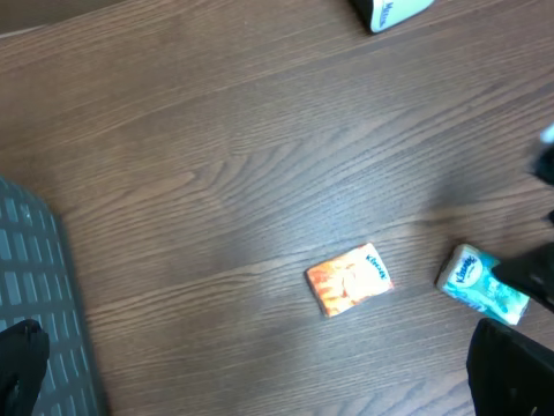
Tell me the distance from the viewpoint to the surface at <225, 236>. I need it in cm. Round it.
approximately 42 centimeters
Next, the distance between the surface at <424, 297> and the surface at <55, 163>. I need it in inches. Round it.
approximately 18 inches
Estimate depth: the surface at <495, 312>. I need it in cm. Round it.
approximately 38 centimeters
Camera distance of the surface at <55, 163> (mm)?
approximately 438 millimeters
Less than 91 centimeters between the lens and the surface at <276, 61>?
yes
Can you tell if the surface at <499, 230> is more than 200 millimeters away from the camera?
yes
